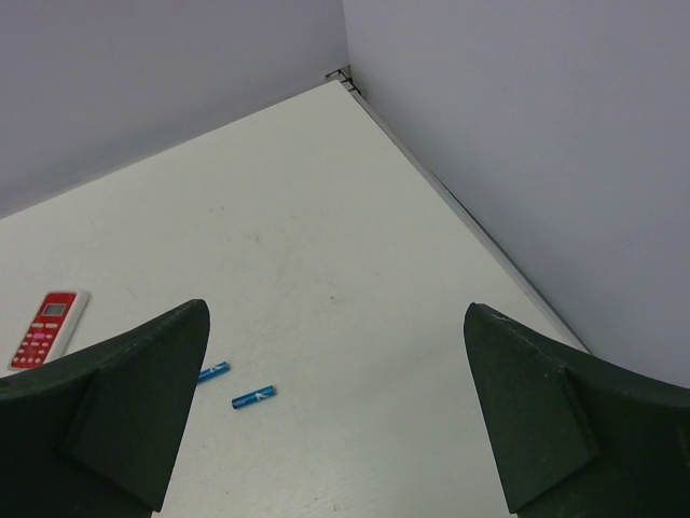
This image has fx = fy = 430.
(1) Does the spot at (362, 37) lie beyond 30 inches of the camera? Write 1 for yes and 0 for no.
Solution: 0
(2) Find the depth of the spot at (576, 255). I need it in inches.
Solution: 15 inches
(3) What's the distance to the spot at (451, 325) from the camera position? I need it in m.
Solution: 0.44 meters
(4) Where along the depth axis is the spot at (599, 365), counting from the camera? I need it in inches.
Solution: 4 inches
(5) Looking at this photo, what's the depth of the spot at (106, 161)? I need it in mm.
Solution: 672 millimeters
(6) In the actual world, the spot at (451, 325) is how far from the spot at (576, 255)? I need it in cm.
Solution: 14 centimeters
